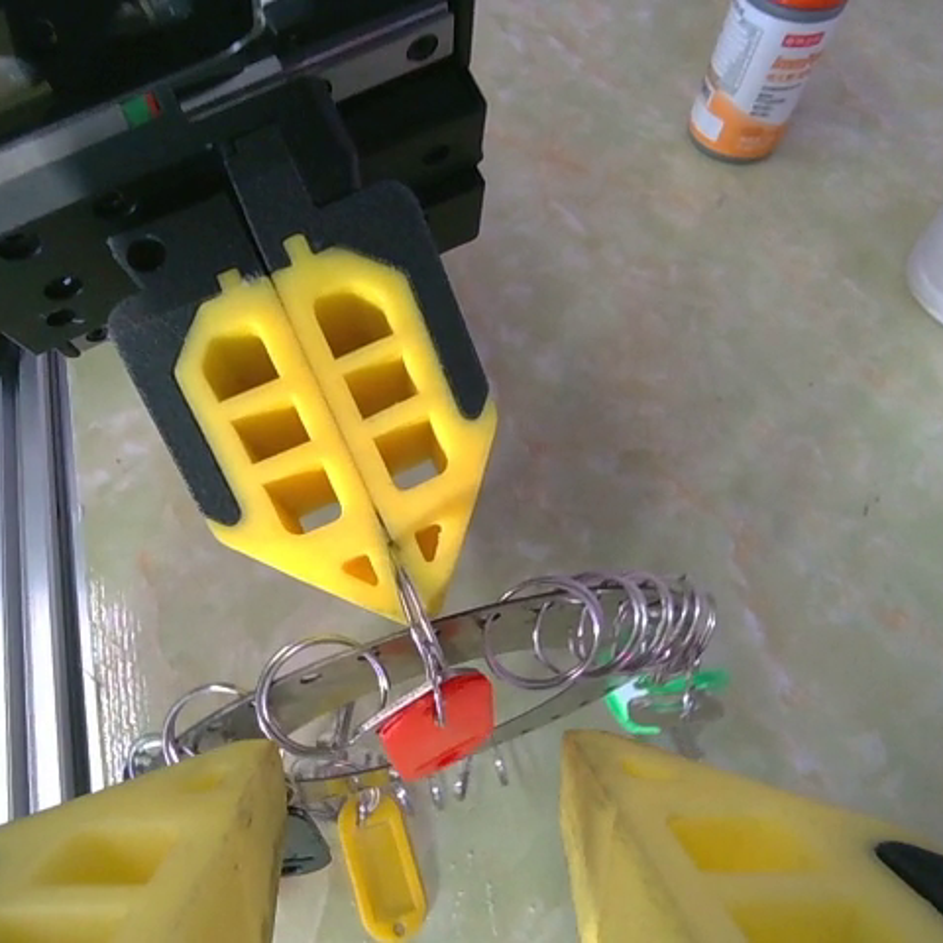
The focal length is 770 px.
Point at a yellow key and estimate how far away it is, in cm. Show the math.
Location: (378, 853)
Endpoints: (351, 876), (416, 859)
Size in pixels = √((416 - 351)² + (876 - 859)²) = 67 px
Physical size ≈ 2.3 cm
Distance from the camera = focal length × physical size / size in pixels = 770 × 2.3 / 67 = 26.4 cm
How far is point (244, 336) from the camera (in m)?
0.121
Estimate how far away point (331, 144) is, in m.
0.120
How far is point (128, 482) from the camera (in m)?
0.335
